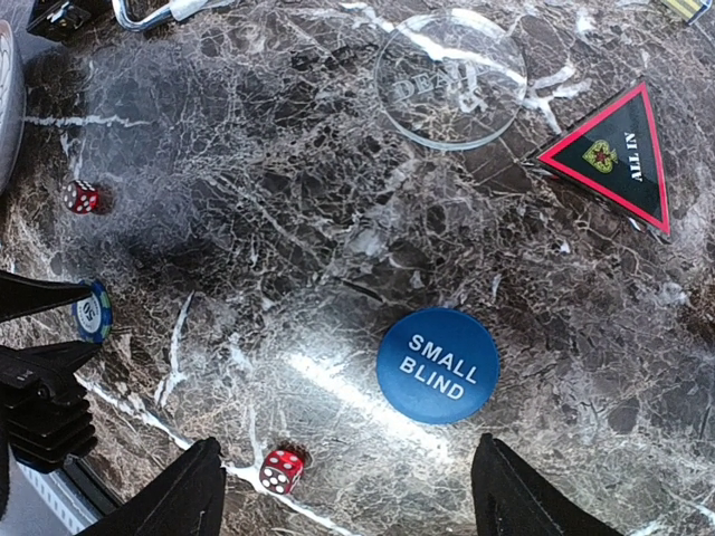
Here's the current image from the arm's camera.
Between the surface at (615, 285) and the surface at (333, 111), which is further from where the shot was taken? The surface at (333, 111).
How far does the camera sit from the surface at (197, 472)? Around 7.7 centimeters.
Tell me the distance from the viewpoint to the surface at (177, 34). Around 17.3 centimeters.
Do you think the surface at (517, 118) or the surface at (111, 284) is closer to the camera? The surface at (517, 118).
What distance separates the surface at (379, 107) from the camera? Around 14.7 centimeters.
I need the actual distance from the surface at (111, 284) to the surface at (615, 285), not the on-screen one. Around 25.0 centimeters.
